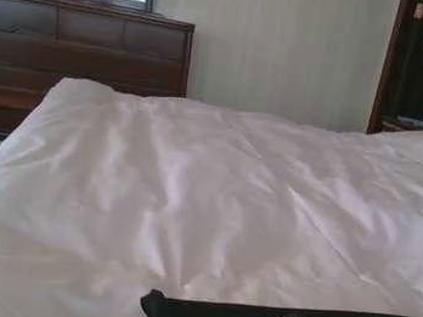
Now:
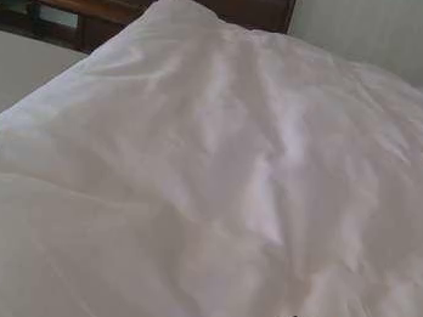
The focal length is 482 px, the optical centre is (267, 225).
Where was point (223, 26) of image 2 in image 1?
[118, 99]
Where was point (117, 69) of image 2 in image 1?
[24, 158]
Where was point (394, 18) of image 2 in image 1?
[283, 63]
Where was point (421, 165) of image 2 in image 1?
[284, 194]
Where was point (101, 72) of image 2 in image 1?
[11, 162]
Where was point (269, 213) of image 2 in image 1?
[153, 248]
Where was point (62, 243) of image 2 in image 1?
[0, 286]
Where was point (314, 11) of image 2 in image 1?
[209, 66]
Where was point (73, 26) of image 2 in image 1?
out of view
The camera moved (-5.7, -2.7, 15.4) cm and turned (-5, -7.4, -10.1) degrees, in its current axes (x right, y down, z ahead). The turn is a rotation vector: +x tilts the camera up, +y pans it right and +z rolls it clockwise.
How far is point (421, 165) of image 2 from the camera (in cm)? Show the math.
Match in image 1: (284, 194)
Lens distortion: small
Corrected for the turn = (284, 194) rotated by (5, 7.4, 10.1) degrees = (356, 160)
Parallax in x = 356 - 421 = -65 px
Pixels from centre = 356 - 267 = 89 px
Depth = (focal length · move right - pixels from centre · move ahead) / parallax = (482 · (-5.7) - 89 · 15.4) / (-65) = (-2747.4 - 1370.6) / (-65) = -4118 / (-65) = 63.4 cm
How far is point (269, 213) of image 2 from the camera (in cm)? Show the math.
Match in image 1: (153, 248)
Lens distortion: small
Corrected for the turn = (153, 248) rotated by (5, 7.4, 10.1) degrees = (218, 191)
Parallax in x = 218 - 269 = -51 px
Pixels from centre = 218 - 267 = -49 px
Depth = (focal length · move right - pixels from centre · move ahead) / parallax = (482 · (-5.7) - (-49) · 15.4) / (-51) = (-2747.4 - (-754.6)) / (-51) = -1992.8 / (-51) = 39.1 cm
